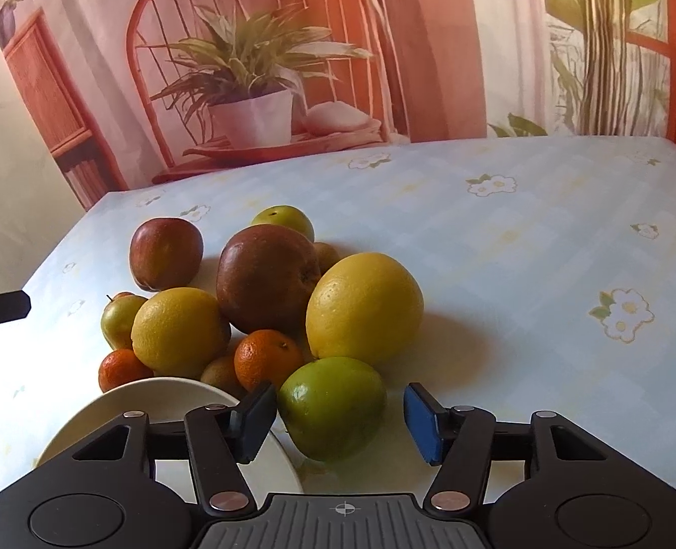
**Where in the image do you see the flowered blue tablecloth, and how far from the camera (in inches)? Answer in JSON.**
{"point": [509, 253], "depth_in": 9.3}

